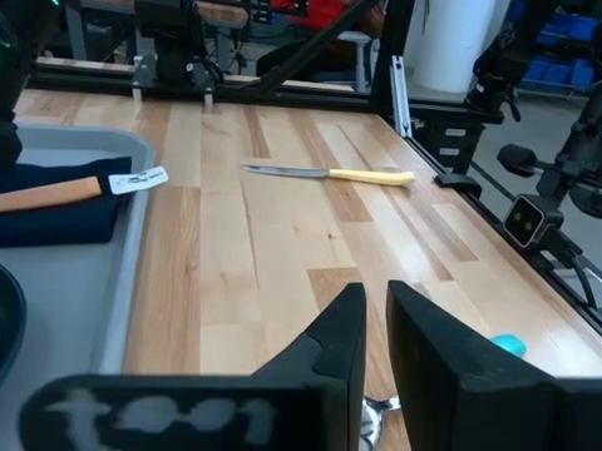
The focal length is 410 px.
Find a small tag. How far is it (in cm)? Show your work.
Position in the image: (134, 182)
Opposite edges: (111, 185), (167, 175)
Size in pixels = sqrt((167 - 111)**2 + (185 - 175)**2) = 57 px
Actual size ~ 4.9 cm
Distance from the camera = focal length * actual size / size in pixels = 410 * 4.9 / 57 = 35.2 cm
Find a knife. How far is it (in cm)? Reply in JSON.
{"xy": [396, 179], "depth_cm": 51.7}
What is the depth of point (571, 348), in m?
0.325
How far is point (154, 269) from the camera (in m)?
0.322
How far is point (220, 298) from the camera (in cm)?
30.8
